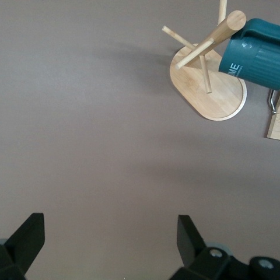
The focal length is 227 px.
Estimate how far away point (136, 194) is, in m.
0.640
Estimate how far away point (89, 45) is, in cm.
58.0
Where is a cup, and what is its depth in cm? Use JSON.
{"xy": [263, 52], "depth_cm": 31.1}
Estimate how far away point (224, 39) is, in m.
0.340
